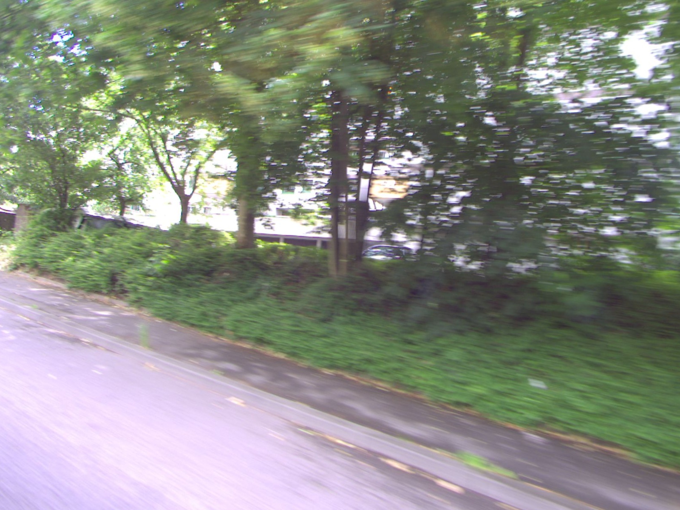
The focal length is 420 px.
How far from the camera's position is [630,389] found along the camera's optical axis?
15.6 feet

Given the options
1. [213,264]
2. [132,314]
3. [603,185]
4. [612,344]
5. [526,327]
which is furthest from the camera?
[213,264]

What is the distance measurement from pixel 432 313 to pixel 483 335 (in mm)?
909

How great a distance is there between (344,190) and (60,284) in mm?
7832

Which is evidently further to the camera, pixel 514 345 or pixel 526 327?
pixel 526 327

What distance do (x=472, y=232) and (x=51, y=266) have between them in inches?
416

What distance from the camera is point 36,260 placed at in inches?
437

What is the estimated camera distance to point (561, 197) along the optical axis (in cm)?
787

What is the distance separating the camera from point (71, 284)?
10.0 metres

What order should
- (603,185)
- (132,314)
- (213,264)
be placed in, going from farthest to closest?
1. (213,264)
2. (132,314)
3. (603,185)

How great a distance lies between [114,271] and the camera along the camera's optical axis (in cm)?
936

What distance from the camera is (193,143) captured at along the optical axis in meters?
8.28

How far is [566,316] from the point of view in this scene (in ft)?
20.4

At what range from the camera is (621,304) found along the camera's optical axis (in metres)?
6.99

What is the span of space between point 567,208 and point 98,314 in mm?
8772

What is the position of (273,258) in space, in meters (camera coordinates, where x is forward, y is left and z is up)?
(11.31, 1.81, -0.08)

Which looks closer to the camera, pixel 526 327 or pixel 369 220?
pixel 526 327

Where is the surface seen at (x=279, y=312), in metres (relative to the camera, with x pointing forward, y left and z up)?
(7.48, 1.09, -0.99)

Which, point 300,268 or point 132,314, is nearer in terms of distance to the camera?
point 132,314

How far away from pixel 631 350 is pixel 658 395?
0.77 meters

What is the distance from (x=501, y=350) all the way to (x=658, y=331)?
2520 mm

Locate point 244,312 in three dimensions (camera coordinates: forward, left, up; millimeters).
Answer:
(7382, 1695, -977)

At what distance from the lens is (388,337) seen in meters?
6.56
